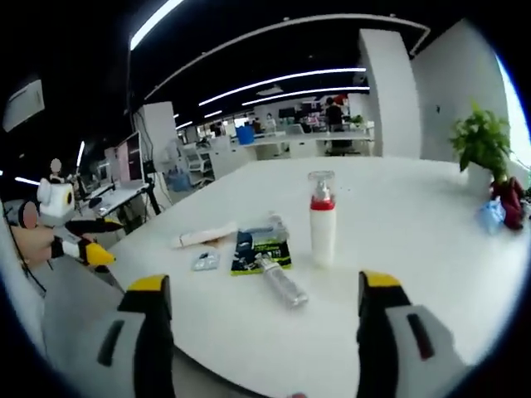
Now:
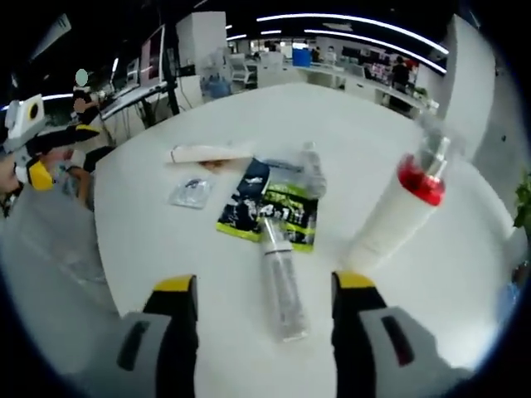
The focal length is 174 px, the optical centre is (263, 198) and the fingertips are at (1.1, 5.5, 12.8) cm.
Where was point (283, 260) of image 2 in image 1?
[275, 271]
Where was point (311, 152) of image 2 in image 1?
[274, 215]
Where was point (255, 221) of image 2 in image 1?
[254, 263]
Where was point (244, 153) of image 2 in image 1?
[232, 229]
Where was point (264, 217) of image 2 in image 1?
[257, 259]
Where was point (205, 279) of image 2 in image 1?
[233, 303]
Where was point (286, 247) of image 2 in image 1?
[275, 265]
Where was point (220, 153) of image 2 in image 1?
[216, 233]
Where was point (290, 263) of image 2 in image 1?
[280, 271]
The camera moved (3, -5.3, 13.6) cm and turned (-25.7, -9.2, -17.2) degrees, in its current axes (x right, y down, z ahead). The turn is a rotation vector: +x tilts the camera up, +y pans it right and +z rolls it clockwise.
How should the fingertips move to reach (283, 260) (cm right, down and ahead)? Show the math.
In image 1: (275, 271)
Lens distortion: small
With the camera's turn undone = (275, 271) rotated by (25.7, 9.2, 17.2) degrees = (292, 195)
Disparity in y = 195 − 260 = -65 px
Pixels from centre = 195 − 198 = -3 px
Depth = (focal length × move down − pixels from centre × move ahead) / disparity = (174 × (-5.3) − (-3) × 13.6) / (-65) = (-922.2 − (-40.8)) / (-65) = -881.4 / (-65) = 13.6 cm
Right of the camera ≈ 1.6 cm
Down from the camera ≈ 5.2 cm
Offset = (right, down, depth) − fingertips = (1.6, 5.2, 13.6) − (1.1, 5.5, 12.8) = (0.5, -0.3, 0.8) cm
Would the fingertips close on that exact spot? maybe
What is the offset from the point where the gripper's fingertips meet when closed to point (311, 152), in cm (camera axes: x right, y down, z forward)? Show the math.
In image 1: (274, 215)
Lens distortion: too large to triangulate
Estimated depth ≈ 26.3 cm
Right of the camera ≈ 7.6 cm
Down from the camera ≈ -7.3 cm
Offset = (right, down, depth) − fingertips = (7.6, -7.3, 26.3) − (1.1, 5.5, 12.8) = (6.5, -12.8, 13.5) cm
Would the fingertips close on that exact spot? no
